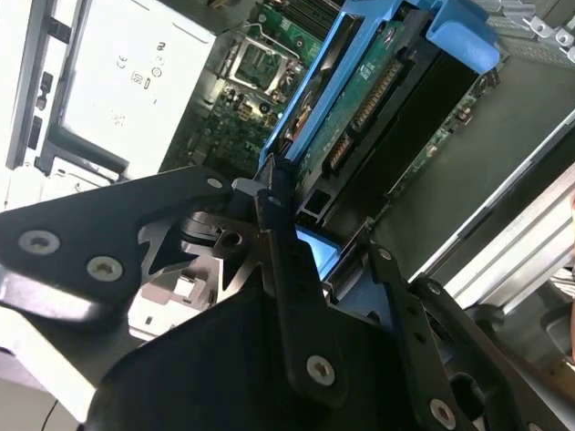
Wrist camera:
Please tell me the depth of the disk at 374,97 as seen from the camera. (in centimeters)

Maybe 11.4 cm.

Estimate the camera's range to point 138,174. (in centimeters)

28.2 cm or so.

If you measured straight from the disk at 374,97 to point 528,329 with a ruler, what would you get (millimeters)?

Around 2118 mm.

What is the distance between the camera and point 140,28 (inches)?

Approximately 9.0 in.

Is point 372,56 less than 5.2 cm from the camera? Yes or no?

no

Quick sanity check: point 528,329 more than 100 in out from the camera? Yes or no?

no

